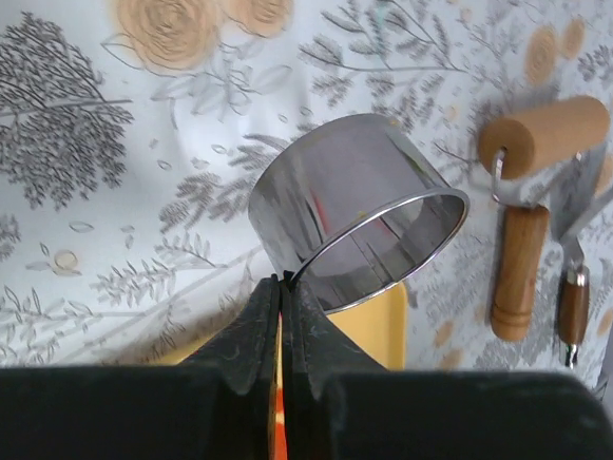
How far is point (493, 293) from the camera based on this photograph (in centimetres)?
37.9

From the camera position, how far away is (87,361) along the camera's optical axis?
0.19 meters

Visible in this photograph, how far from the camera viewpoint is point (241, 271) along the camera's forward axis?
22.1 centimetres

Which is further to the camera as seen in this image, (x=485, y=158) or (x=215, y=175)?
(x=485, y=158)

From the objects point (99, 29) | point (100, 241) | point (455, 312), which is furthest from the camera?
point (455, 312)

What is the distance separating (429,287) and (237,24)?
0.22m

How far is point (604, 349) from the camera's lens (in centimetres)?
60.8

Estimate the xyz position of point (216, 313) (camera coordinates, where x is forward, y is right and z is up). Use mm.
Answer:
(221, -44, -41)

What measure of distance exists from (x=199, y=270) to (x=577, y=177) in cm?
35.4

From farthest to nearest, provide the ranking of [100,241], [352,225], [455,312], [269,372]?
1. [455,312]
2. [100,241]
3. [352,225]
4. [269,372]

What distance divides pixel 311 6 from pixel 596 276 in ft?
1.53

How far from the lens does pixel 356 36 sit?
21.9cm

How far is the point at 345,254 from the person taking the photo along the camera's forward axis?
0.16 metres

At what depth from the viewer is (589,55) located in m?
0.35

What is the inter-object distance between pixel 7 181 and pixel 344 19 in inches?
6.19

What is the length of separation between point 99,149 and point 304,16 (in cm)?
10.5

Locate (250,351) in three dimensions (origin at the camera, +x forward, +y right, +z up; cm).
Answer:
(8.4, -1.0, -2.3)

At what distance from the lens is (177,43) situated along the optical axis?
6.74 inches

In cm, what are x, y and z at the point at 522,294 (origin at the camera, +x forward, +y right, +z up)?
(35.5, 16.7, -5.0)

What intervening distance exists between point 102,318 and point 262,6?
0.477 feet

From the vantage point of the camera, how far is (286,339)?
0.09 meters

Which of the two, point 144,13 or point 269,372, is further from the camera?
point 144,13

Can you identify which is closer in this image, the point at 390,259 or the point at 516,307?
the point at 390,259
